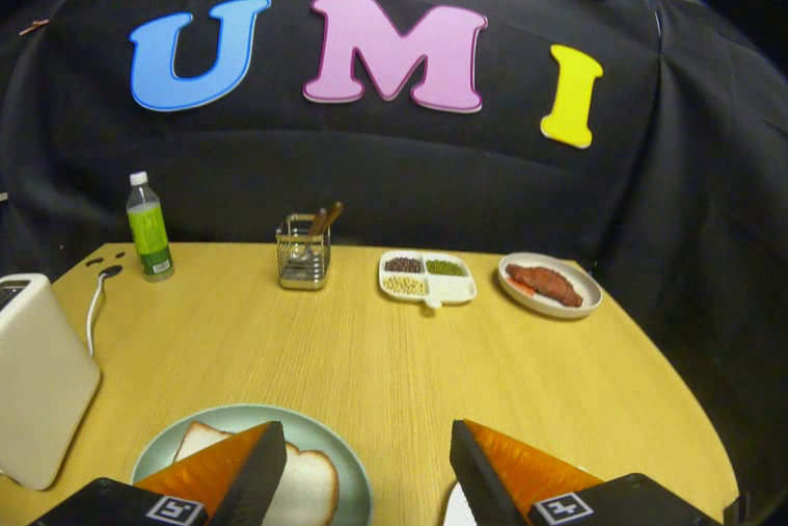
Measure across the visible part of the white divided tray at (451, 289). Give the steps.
Actual size ~ 15.9 cm
Edge pixels: (378, 273), (473, 281)
Size in pixels = sqrt((473 - 378)**2 + (281 - 273)**2) = 95 px
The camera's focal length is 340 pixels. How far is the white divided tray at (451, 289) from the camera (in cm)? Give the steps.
Depth = focal length * actual size / size in pixels = 340 * 15.9 / 95 = 56.9 cm
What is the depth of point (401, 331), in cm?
44.9
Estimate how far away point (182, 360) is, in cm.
36.5
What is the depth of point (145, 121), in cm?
51.2
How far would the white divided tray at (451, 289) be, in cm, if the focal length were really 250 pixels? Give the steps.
Depth = focal length * actual size / size in pixels = 250 * 15.9 / 95 = 41.8 cm
